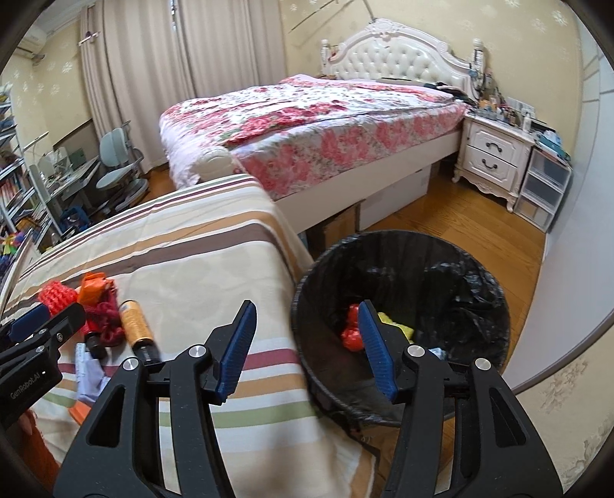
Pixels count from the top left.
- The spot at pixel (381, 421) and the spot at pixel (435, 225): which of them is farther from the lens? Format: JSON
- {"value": "spot at pixel (435, 225)"}
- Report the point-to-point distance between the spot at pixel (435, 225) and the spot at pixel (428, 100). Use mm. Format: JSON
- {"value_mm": 730}
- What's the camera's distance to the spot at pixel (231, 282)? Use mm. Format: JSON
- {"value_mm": 206}
